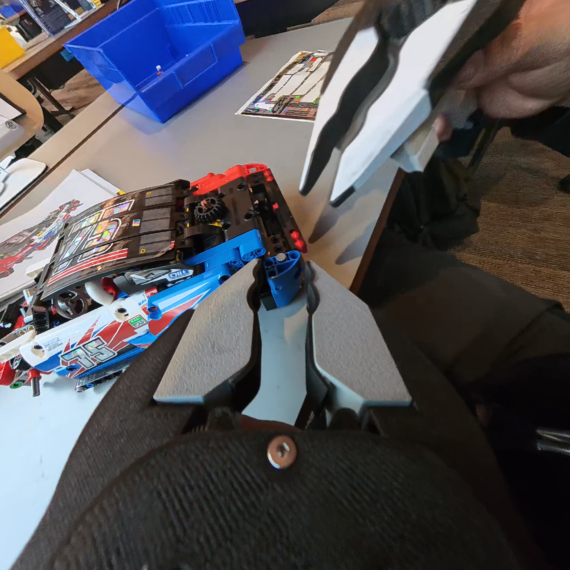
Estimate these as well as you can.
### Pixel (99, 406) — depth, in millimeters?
Roughly 62mm.

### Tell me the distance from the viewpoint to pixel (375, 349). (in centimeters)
Roughly 7.7cm.

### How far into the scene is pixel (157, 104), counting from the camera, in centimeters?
Roughly 36.9cm.

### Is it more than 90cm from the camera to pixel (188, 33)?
No.

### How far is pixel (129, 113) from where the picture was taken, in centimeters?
Roughly 47.2cm.

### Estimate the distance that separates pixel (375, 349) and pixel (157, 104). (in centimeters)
Roughly 47.5cm.

